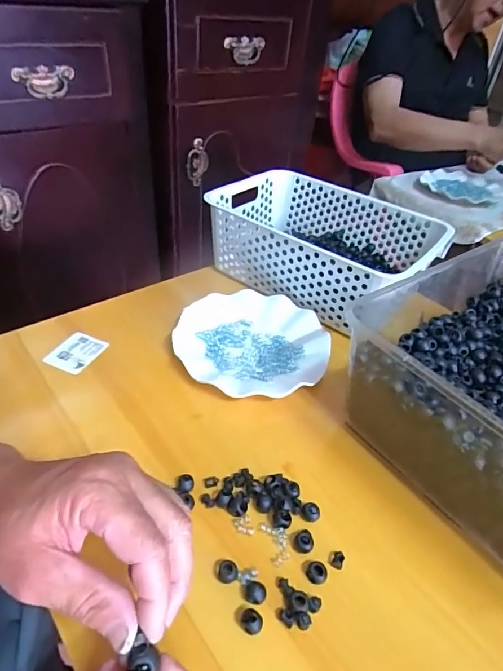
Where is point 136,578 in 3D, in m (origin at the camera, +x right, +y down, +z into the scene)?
(-0.056, 0.119, 0.206)

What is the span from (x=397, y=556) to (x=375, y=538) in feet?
0.07

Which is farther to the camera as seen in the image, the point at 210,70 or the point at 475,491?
the point at 210,70

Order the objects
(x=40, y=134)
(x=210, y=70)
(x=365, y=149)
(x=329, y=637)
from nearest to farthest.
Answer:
(x=329, y=637)
(x=40, y=134)
(x=210, y=70)
(x=365, y=149)

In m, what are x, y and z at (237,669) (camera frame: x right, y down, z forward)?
(-0.009, 0.225, 0.284)

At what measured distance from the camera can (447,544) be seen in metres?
0.35

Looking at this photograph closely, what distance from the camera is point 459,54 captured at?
3.704ft

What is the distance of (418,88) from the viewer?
112.9cm

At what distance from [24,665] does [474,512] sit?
0.38 meters

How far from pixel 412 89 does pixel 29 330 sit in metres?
1.13

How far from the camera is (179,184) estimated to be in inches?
34.12

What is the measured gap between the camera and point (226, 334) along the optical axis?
1.739 ft

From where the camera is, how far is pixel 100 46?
67.4 centimetres

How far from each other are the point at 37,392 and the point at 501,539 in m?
0.45

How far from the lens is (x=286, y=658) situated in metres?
0.29

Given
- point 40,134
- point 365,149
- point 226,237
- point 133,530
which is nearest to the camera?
point 133,530

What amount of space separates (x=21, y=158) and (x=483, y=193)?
947 millimetres

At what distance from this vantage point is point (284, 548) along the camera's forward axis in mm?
342

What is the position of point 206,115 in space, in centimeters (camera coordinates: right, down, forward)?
(-8.6, -42.2, 81.2)

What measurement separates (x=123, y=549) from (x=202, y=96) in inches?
31.07

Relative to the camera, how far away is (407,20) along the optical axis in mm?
1070

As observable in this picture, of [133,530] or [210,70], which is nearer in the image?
[133,530]

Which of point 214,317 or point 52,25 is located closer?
point 214,317
